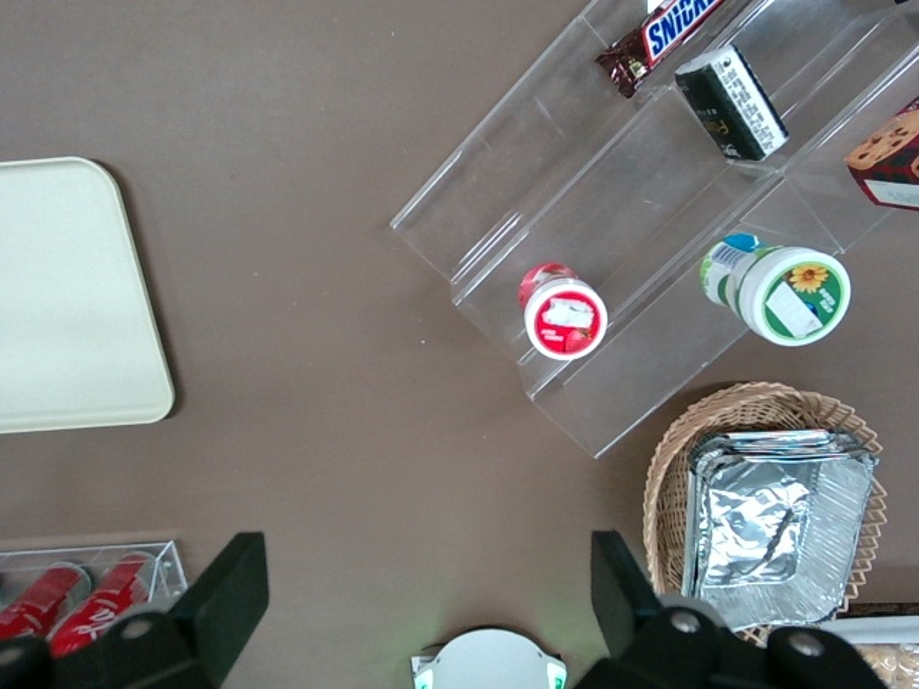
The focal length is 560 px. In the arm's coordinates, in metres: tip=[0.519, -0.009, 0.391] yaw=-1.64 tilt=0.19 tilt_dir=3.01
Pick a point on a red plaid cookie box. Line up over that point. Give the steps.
Red plaid cookie box: at (882, 164)
Spot straight below the gripper: (459, 288)
Error right in the image: about 0.258 m
Error up in the image: about 0.094 m
Image right, in the arm's axes = (cos(yaw), sin(yaw)) = (cos(-1.64), sin(-1.64)) = (-0.069, -0.998)
Image up, in the arm's axes = (-sin(yaw), cos(yaw)) = (0.998, -0.069)
Move = error right * image right + error up * image up = 0.258 * (-0.069, -0.998) + 0.094 * (0.998, -0.069) = (0.076, -0.264) m
Goal = tip + move = (0.519, -0.009) + (0.076, -0.264) = (0.595, -0.273) m
Distance to move = sqrt(0.076^2 + (-0.264)^2) = 0.275 m
Lined up before the move (within 0.02 m)? 0.275 >= 0.02, so no
